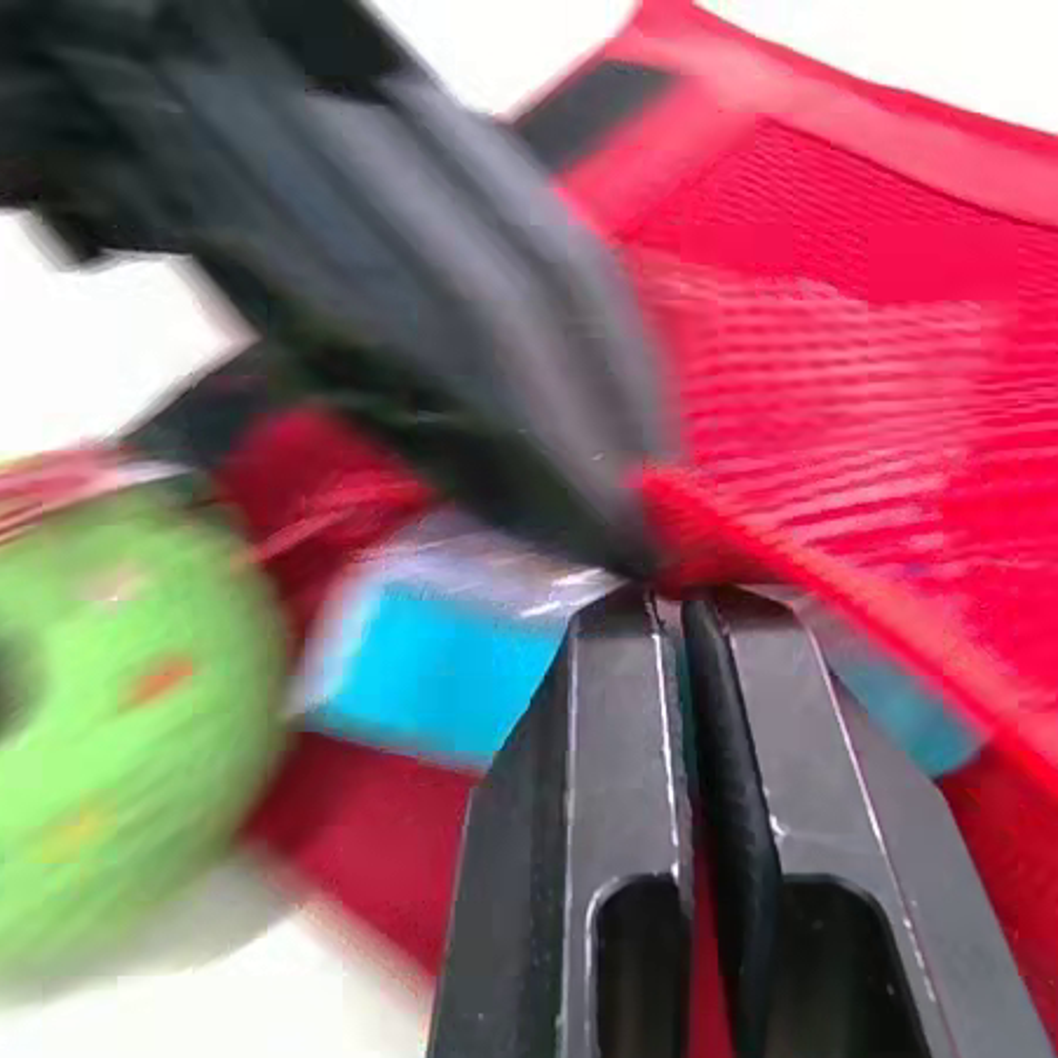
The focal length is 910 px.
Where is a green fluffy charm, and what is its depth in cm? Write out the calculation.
Position in the image: (55, 643)
Opposite edges: (51, 458), (51, 965)
Size in the image = 965 - 458 = 507 px
True size ≈ 6.8 cm
Depth = focal length · true size / size in the image = 910 · 6.8 / 507 = 12.2 cm
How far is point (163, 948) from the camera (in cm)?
11.4
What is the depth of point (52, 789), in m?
0.107
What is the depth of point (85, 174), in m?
0.104
